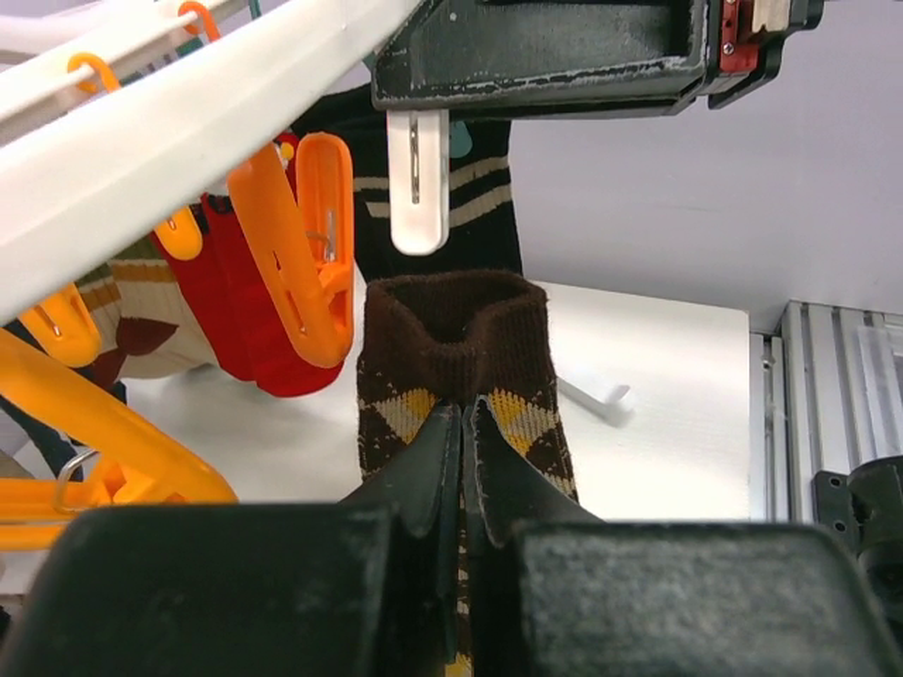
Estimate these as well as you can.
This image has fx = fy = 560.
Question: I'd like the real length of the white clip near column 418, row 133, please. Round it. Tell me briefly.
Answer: 0.04 metres end to end.

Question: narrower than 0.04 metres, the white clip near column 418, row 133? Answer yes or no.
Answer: Yes

